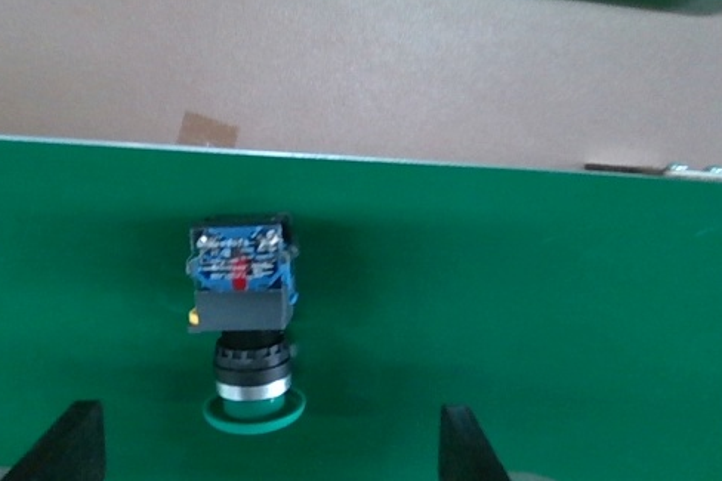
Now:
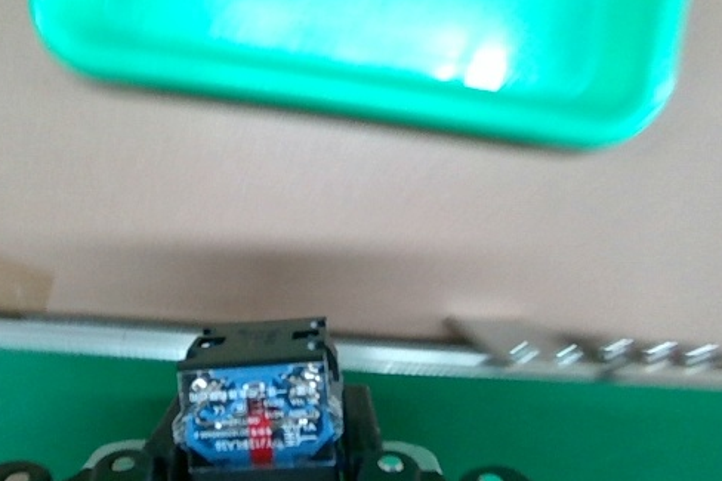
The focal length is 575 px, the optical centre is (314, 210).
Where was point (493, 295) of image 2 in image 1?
[628, 144]
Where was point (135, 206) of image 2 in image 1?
[309, 64]
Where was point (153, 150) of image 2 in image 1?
[325, 13]
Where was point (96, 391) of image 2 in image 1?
[314, 187]
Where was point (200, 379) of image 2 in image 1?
moved
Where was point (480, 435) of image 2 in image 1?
[638, 229]
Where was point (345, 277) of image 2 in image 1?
[494, 127]
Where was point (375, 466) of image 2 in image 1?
on the gripper
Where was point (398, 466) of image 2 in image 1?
on the gripper
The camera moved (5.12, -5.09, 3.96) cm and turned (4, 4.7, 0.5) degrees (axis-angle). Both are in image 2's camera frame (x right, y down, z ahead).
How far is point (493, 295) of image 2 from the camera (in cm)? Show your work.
In image 1: (628, 144)
Lens distortion: small
Without the rotation = (628, 144) rotated by (-4, -4.7, -0.5) degrees = (567, 184)
Disparity in y = 184 − 295 = -111 px
Pixels from centre = 184 − 210 = -26 px
Depth = (focal length × move down − pixels from centre × move ahead) ÷ disparity = (575 × (-5.09) − (-26) × 3.96) ÷ (-111) = (-2926.75 − (-102.96)) ÷ (-111) = -2823.79 ÷ (-111) = 25.4 cm
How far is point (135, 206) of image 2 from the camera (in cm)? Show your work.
In image 1: (309, 64)
Lens distortion: small
Without the rotation = (309, 64) rotated by (-4, -4.7, -0.5) degrees = (261, 106)
Disparity in x = 261 − 135 = 126 px
Pixels from centre = 261 − 314 = -53 px
Depth = (focal length × move right − pixels from centre × move ahead) ÷ disparity = (575 × 5.12 − (-53) × 3.96) ÷ 126 = (2944 − (-209.88)) ÷ 126 = 3153.88 ÷ 126 = 25.0 cm
